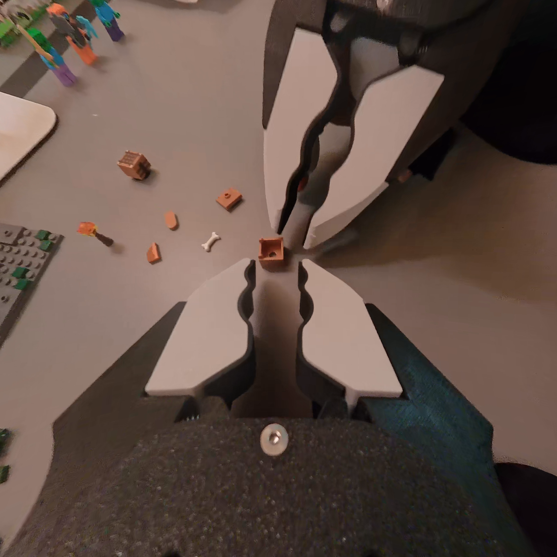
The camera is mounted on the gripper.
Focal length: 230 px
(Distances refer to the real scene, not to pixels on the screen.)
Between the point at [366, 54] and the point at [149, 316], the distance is 190 millimeters.
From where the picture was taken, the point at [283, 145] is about 121 millimeters away.
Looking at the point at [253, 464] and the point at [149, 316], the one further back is the point at [149, 316].
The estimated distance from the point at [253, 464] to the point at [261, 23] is 391 millimeters.
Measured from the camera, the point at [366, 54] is 110 millimeters away.
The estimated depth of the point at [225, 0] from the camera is 289 millimeters.
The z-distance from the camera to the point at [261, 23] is 264 millimeters.
